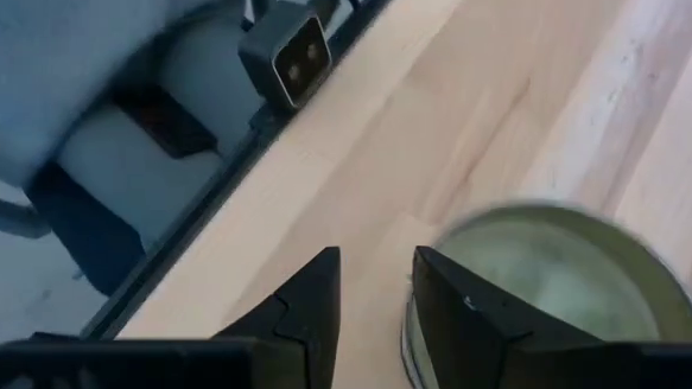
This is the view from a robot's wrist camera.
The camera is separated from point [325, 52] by 9.8in.
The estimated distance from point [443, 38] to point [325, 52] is 3.5in.
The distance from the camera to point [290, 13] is 8.8in.
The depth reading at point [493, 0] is 11.1in.
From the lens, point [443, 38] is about 10.8in away.
